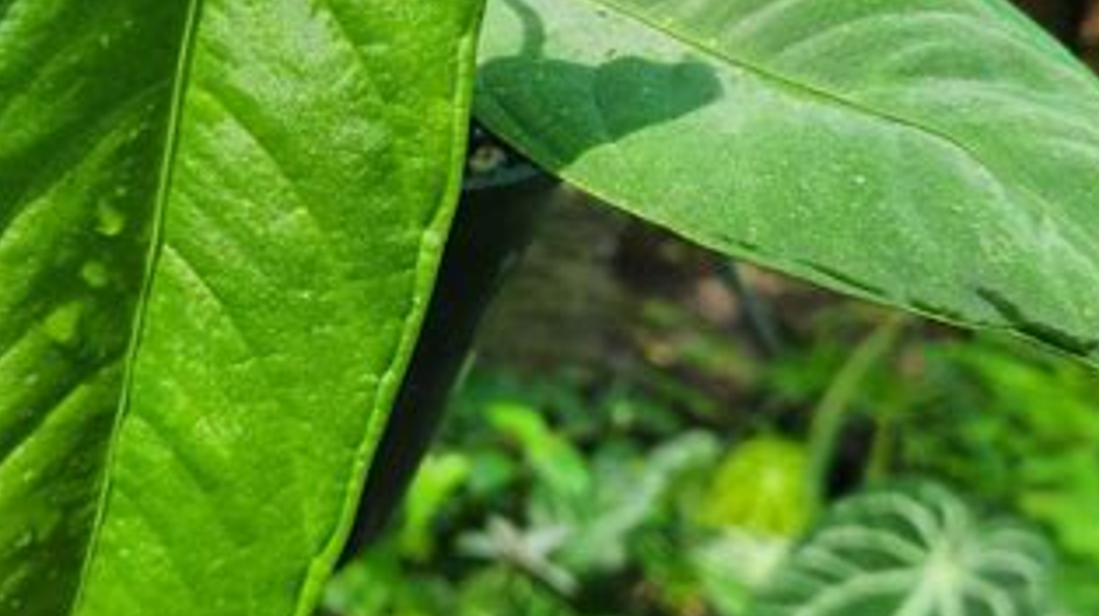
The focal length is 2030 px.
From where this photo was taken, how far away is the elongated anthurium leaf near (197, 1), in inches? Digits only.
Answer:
13.5
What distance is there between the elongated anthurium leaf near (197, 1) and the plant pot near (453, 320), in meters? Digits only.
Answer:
0.224
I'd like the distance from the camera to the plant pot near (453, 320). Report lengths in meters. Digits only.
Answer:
0.548
